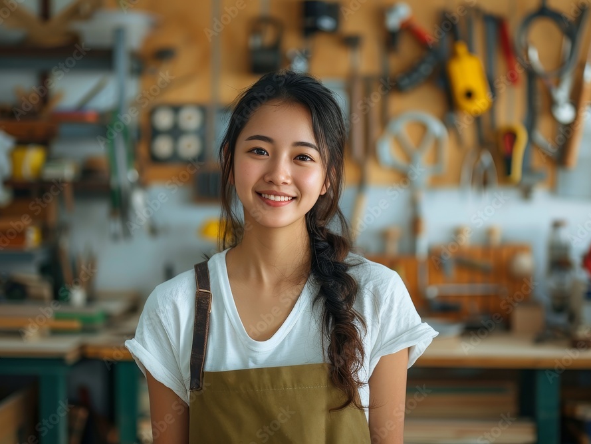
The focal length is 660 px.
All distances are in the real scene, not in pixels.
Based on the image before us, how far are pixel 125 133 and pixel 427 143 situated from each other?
137 centimetres

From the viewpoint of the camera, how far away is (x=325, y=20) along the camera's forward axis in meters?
2.96

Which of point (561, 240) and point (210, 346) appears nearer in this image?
point (210, 346)

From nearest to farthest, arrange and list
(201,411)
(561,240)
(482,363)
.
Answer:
(201,411) < (482,363) < (561,240)

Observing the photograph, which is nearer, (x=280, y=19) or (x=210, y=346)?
(x=210, y=346)

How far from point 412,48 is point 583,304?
53.9 inches

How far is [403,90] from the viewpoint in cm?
303

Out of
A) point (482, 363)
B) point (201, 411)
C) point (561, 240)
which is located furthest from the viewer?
point (561, 240)

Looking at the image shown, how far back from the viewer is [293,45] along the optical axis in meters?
3.11

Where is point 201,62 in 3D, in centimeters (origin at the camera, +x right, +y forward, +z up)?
(-44, 313, 76)

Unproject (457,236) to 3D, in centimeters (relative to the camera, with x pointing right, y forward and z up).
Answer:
(76, 309, -7)

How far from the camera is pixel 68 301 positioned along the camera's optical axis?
2.92 meters

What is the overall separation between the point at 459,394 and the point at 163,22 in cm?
217

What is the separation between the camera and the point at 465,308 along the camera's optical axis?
9.92 feet

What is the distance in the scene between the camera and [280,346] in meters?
1.36

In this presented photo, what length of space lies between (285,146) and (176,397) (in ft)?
1.88

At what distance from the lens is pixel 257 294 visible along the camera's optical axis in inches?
56.1

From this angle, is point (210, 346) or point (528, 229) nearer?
point (210, 346)

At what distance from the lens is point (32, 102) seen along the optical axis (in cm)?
312

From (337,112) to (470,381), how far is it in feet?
6.59

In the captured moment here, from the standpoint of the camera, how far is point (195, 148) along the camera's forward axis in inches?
123

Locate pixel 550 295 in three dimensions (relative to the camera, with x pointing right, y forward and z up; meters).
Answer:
(1.12, 2.88, -0.33)

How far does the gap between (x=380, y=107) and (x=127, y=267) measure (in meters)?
1.44
